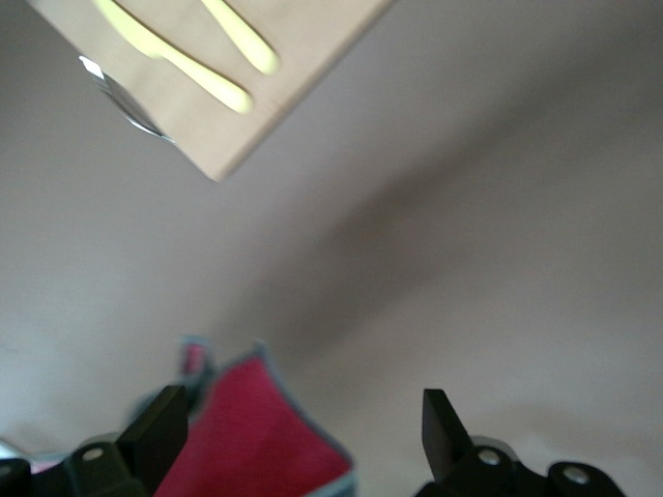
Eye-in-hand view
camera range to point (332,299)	50 cm
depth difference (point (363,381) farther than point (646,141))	19 cm
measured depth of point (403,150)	41 cm
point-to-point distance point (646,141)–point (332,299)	36 cm
